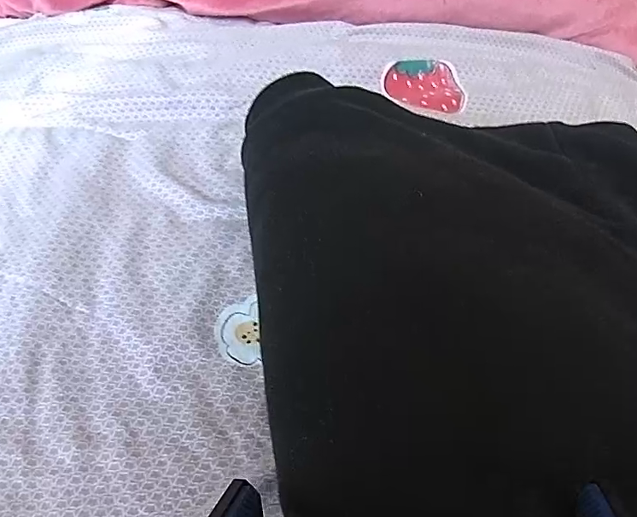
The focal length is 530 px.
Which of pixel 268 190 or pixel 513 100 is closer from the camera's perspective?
pixel 268 190

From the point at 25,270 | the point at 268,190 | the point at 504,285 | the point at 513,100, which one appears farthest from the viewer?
the point at 513,100

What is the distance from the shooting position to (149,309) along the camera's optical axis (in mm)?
219

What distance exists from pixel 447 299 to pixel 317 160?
85mm

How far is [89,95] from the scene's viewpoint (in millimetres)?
355

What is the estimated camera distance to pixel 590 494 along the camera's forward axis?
94 mm

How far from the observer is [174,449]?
0.172 m

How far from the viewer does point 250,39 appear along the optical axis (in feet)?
1.386

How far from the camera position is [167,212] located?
264 millimetres

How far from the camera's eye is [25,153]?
300 mm

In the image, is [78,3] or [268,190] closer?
[268,190]

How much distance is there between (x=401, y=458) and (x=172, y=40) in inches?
16.56

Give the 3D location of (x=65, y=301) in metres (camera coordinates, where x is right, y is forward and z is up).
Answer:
(-0.115, 0.219, -0.014)

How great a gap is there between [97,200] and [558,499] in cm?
25.6

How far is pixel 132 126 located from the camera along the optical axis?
31.9 centimetres

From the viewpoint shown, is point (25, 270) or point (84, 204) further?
point (84, 204)

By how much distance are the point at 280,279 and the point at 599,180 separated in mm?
144

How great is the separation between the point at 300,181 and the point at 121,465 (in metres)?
0.121

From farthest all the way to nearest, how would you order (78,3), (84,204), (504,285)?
(78,3) > (84,204) > (504,285)

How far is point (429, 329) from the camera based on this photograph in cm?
13.9

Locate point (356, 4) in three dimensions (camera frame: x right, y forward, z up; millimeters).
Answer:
(25, 445, 235)

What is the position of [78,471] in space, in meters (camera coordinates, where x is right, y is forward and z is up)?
(-0.088, 0.162, -0.069)

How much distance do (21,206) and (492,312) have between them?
0.256 metres
